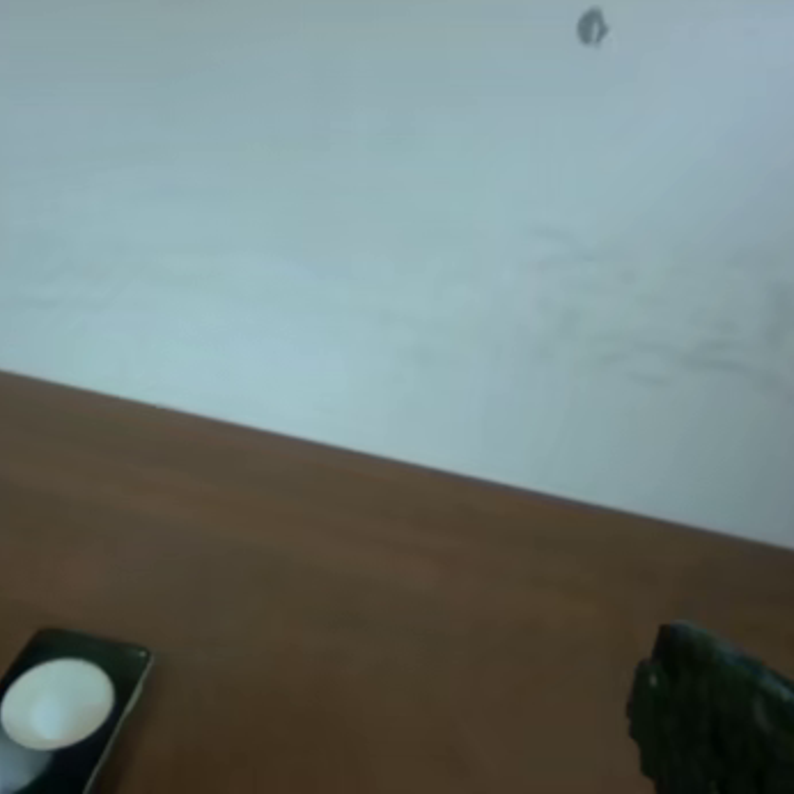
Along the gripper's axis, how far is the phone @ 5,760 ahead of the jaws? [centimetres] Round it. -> 17 centimetres
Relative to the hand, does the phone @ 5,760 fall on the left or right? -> left
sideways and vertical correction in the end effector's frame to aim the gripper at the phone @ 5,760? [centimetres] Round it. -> 14 centimetres left, 24 centimetres down
